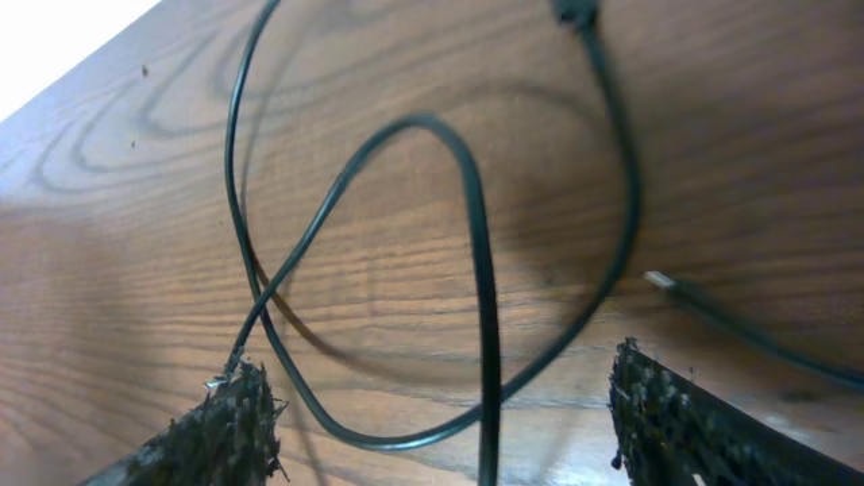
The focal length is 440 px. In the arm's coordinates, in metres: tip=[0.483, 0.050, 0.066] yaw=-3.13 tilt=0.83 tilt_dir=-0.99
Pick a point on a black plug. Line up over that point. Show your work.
Black plug: at (583, 20)
Spot straight below the gripper: (530, 381)
Offset right in the picture ≈ 0.031 m
Offset up in the picture ≈ 0.132 m
Picture right, in the arm's axes = (cos(yaw), sin(yaw)) = (cos(-3.13), sin(-3.13)) = (-1.000, -0.012)
Picture up, in the arm's axes = (-sin(yaw), cos(yaw)) = (0.012, -1.000)
Move = offset right × picture right + offset up × picture up = 0.031 × (-1.000, -0.012) + 0.132 × (0.012, -1.000) = (-0.029, -0.132) m
New position = tip + move = (0.483, 0.050) + (-0.029, -0.132) = (0.454, -0.082) m
Distance to move = √((-0.029)² + (-0.132)²) = 0.135 m
Lined up before moving (within 0.02 m)? 0.135 ≥ 0.02, so no
